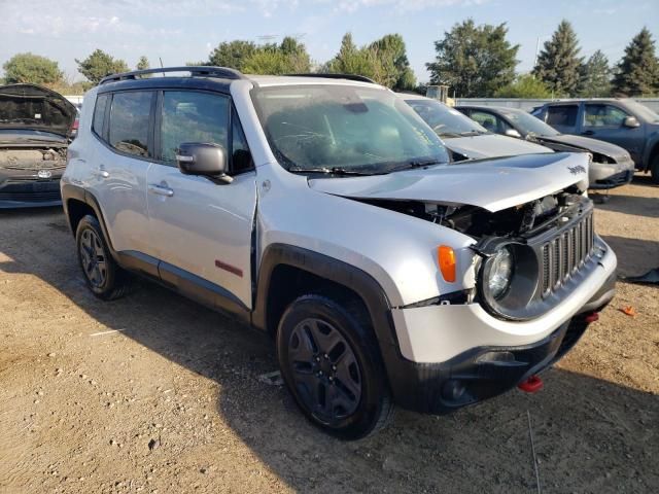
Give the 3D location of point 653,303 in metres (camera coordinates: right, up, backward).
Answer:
(2.75, -0.48, -4.52)

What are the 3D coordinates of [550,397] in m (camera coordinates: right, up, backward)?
(1.31, -0.89, -3.14)

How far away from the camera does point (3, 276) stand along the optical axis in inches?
216

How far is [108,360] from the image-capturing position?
3.71 m

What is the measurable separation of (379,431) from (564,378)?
1.37 meters

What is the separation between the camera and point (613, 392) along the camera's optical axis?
3195 mm

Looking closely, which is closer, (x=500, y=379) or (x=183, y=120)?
(x=500, y=379)

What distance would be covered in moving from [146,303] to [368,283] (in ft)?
10.1

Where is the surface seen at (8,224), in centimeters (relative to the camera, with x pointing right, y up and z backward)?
(-459, 32, -760)

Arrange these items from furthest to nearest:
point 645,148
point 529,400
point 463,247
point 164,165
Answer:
1. point 645,148
2. point 164,165
3. point 529,400
4. point 463,247

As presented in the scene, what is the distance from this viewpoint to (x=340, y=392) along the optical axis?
8.85 ft

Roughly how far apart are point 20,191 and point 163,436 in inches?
259

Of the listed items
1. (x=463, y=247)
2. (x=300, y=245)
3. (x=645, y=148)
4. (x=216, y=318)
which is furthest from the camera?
(x=645, y=148)

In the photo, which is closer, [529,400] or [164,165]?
[529,400]

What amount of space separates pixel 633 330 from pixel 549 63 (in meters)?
73.1

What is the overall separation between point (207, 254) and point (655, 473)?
265 centimetres

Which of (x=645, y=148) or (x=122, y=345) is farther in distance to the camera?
(x=645, y=148)

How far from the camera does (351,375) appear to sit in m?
2.61

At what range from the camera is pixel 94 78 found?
7362 centimetres

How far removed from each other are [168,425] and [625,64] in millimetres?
65814

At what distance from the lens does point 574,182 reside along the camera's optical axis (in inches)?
108

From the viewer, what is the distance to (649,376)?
11.1ft

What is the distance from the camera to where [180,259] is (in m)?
3.60
